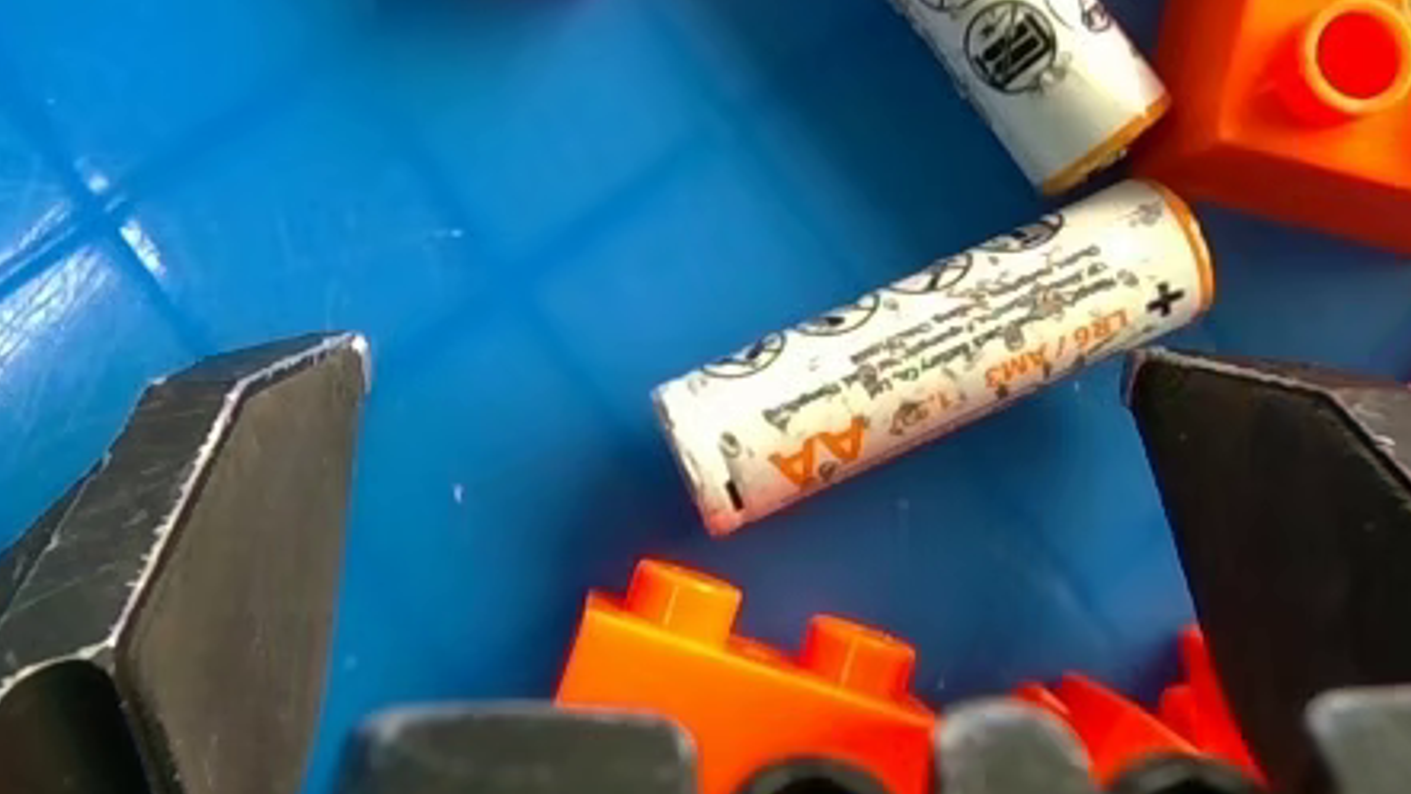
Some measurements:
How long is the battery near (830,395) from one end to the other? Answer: Lengthwise, the battery near (830,395) comes in at around 4.9 cm.
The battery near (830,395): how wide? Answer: The battery near (830,395) is approximately 1.4 cm in width.
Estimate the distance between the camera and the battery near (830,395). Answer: The scene depth at the battery near (830,395) is 10.7 cm.
